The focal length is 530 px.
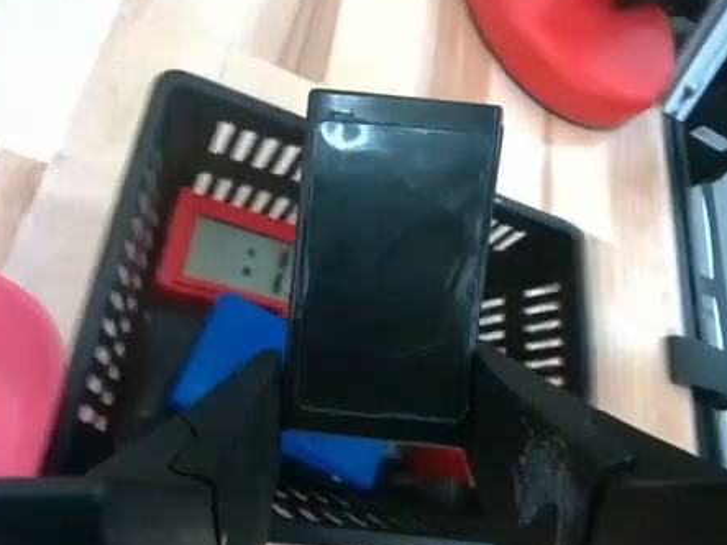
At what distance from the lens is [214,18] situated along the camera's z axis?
21.2 cm

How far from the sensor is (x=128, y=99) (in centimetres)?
18.4

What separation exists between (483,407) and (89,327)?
0.079 m

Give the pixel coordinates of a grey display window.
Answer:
(227,260)

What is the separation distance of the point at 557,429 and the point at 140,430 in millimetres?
125

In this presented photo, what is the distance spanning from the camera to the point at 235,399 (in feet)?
0.253

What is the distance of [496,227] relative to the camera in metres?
0.191

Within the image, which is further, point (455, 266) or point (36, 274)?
point (36, 274)

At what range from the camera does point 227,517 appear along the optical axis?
0.061m

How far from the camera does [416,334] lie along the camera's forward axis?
3.64 inches

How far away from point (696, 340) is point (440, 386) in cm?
25.5

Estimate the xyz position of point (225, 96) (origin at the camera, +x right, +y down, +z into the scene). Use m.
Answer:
(-0.037, -0.048, 0.141)

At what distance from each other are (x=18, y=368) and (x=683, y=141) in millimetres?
392

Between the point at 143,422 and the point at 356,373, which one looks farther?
the point at 143,422

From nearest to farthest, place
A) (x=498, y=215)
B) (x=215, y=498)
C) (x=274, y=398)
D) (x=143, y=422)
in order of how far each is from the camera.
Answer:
1. (x=215, y=498)
2. (x=274, y=398)
3. (x=143, y=422)
4. (x=498, y=215)

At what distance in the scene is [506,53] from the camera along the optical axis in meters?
0.285

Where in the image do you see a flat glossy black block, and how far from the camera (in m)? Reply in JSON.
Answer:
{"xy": [389, 258], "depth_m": 0.092}

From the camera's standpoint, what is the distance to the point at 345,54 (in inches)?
9.48

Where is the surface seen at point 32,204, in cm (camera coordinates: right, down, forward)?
(-10.3, -2.1, 15.8)
